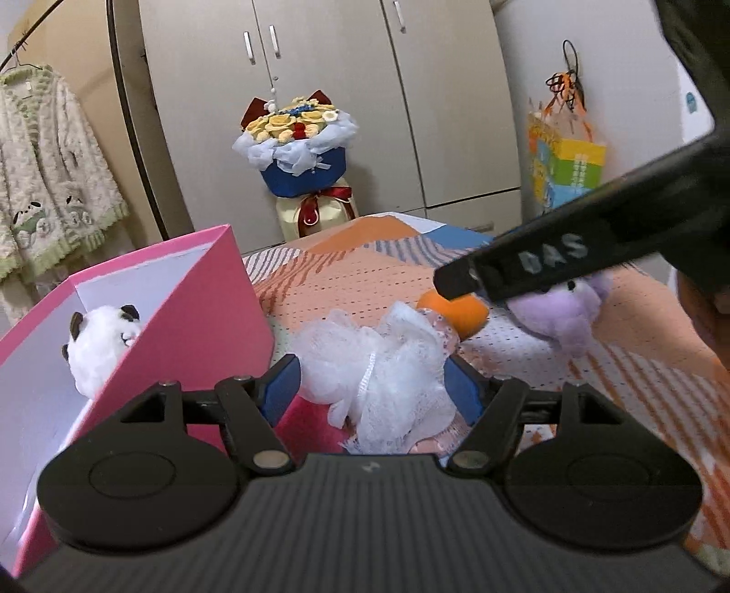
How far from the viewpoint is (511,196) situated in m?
1.03

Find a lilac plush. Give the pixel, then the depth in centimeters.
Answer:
(566, 319), 19.1 centimeters

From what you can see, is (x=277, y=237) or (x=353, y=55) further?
(x=277, y=237)

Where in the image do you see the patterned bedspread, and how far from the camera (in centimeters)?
[347,283], 30.7 centimeters

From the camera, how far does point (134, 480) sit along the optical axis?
0.145 feet

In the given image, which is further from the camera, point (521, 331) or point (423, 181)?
point (423, 181)

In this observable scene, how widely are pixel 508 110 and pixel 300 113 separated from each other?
0.65 m

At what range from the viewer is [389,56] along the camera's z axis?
2.621 ft

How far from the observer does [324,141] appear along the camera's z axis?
64.6cm

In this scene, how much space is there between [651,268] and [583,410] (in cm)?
65.8

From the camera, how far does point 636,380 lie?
0.16m

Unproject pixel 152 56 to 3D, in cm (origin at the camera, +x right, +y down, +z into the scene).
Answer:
(-63.0, -65.1, 67.7)

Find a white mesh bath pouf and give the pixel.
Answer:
(379,379)

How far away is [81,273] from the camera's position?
9.50 inches

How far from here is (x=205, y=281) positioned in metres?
0.18

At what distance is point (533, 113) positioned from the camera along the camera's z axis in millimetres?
700

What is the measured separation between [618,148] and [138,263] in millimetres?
794

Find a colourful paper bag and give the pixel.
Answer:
[566, 164]

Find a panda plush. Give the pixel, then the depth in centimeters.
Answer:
[101, 347], 16.3 centimeters

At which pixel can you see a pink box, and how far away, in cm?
(205, 310), 17.4 cm

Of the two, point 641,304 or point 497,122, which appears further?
point 497,122

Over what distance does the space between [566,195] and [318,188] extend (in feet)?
1.76

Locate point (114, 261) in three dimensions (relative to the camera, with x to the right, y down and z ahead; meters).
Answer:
(-0.225, -0.017, 0.240)
